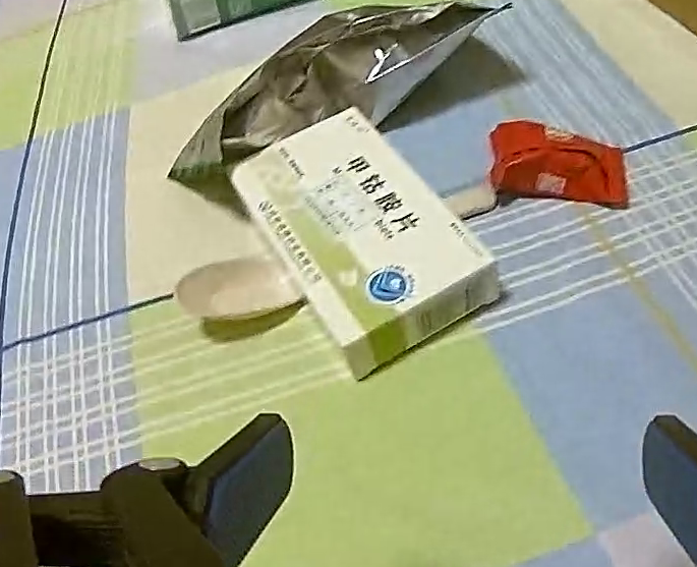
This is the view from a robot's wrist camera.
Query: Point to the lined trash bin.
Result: This image doesn't seem to have a lined trash bin in it.
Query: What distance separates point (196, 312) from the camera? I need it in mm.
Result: 322 mm from the camera.
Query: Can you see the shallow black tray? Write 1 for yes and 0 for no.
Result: 0
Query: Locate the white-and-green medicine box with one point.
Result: (367, 247)
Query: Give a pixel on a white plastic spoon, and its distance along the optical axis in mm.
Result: (234, 291), 335 mm
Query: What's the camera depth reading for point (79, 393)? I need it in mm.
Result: Roughly 325 mm.
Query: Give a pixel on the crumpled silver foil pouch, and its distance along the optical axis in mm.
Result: (340, 74), 383 mm
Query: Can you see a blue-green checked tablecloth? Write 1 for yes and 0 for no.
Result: 1
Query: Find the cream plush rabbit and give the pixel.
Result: I can't answer that: there isn't a cream plush rabbit in the photo.
